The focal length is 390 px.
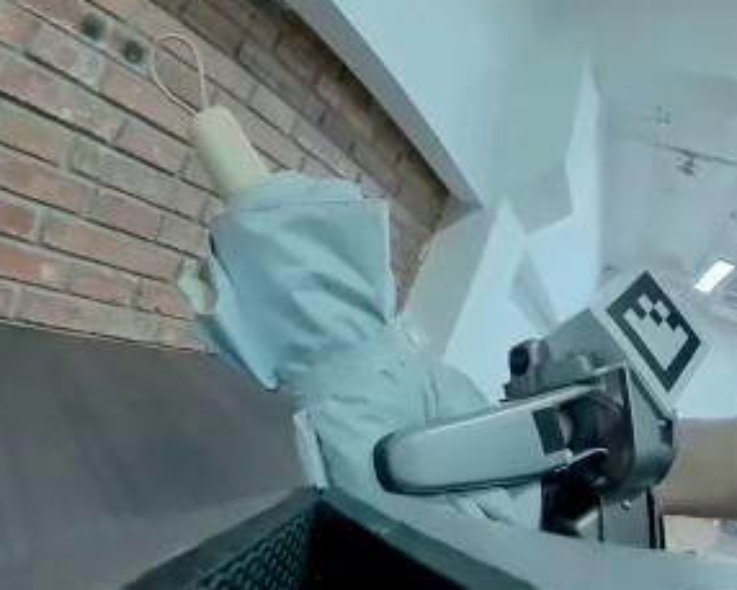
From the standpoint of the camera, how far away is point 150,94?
52.3cm

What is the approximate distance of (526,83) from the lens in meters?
1.285

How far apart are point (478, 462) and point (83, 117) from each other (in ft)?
2.101

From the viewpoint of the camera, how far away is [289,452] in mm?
507

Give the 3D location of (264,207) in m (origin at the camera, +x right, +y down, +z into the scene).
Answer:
(-0.044, -0.038, 0.161)

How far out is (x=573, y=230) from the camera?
267.1cm

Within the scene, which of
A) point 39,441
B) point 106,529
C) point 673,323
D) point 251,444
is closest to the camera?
point 673,323

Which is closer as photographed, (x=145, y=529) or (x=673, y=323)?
(x=673, y=323)

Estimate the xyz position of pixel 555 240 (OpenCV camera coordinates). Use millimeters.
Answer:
(1125, -326, 2256)

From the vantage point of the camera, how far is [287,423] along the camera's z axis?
1.974 feet

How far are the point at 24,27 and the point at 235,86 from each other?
0.364 meters

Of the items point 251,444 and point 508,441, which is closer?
point 508,441

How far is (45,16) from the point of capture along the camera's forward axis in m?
0.360

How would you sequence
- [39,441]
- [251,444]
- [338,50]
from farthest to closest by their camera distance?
1. [338,50]
2. [251,444]
3. [39,441]

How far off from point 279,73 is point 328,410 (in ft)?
2.460

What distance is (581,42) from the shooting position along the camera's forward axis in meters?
1.250

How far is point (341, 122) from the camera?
0.873 meters

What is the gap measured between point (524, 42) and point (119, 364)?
161.0 centimetres

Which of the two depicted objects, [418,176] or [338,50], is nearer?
[338,50]

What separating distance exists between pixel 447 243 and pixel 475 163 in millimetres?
295

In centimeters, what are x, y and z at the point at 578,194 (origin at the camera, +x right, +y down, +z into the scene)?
(86.0, -40.9, 149.6)

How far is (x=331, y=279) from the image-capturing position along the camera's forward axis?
16.0cm

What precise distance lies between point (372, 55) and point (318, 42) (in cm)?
13.7
